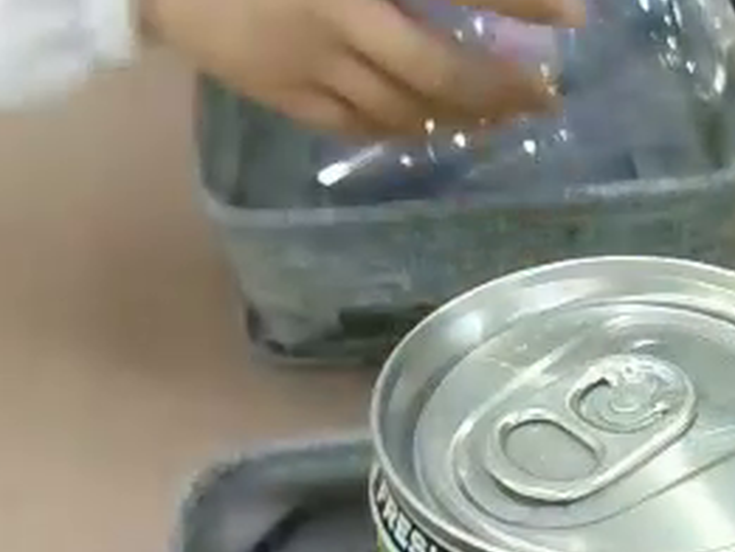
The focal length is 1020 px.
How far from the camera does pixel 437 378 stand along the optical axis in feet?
0.396

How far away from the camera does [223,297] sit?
49.9 centimetres

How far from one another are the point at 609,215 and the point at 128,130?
30.4 centimetres

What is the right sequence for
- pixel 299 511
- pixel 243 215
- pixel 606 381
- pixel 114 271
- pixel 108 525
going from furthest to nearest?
pixel 114 271, pixel 108 525, pixel 299 511, pixel 243 215, pixel 606 381

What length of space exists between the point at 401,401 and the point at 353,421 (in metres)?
0.340

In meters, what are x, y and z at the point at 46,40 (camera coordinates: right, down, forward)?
(-0.110, -0.079, 0.328)

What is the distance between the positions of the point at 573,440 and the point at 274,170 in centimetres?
36.8

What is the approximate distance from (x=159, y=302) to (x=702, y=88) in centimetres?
27.8

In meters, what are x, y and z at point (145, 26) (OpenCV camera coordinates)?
(-0.076, -0.083, 0.332)

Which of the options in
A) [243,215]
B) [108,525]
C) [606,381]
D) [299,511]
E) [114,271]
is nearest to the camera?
[606,381]

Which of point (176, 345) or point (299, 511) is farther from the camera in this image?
point (176, 345)

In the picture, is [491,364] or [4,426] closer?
[491,364]

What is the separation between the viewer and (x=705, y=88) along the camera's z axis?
16.54 inches

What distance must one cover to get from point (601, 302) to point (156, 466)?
1.213 feet

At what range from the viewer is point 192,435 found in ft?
1.532

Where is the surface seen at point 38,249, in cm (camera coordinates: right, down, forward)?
(-18.1, -1.6, 54.0)

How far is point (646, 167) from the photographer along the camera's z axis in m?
0.470

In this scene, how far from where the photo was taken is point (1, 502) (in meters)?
0.472

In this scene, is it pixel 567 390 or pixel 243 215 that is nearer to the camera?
pixel 567 390

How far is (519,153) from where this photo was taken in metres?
0.492

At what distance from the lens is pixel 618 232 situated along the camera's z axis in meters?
0.378

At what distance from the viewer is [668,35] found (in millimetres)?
501

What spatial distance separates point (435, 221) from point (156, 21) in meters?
0.122
